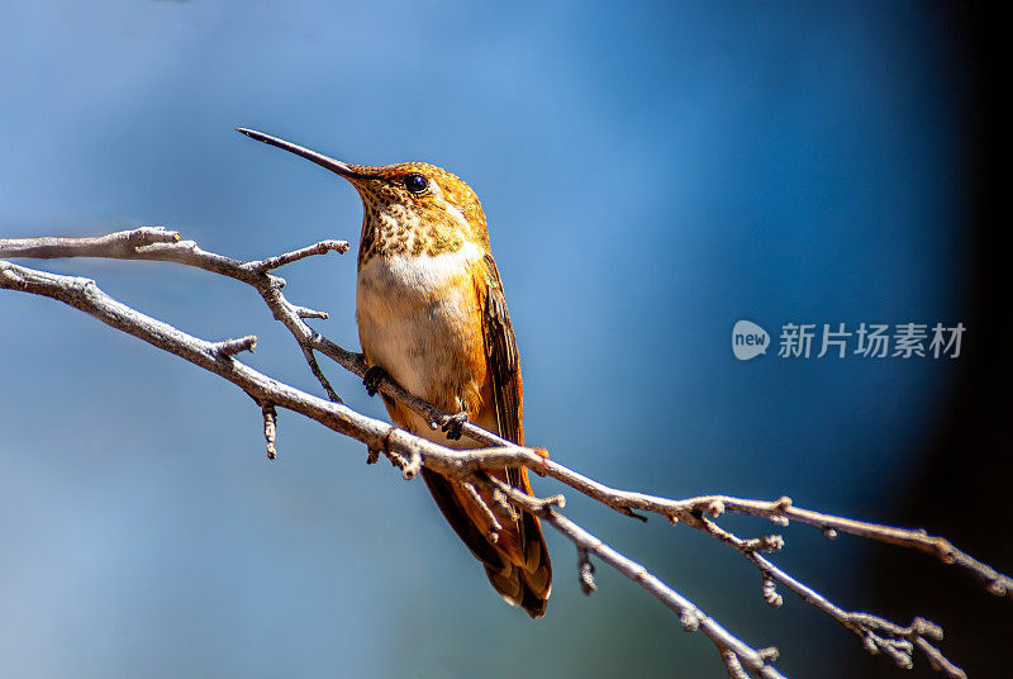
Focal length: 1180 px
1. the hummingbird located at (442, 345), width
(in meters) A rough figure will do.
Approx. 0.02 m
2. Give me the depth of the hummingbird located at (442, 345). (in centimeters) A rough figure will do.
Approx. 16 cm
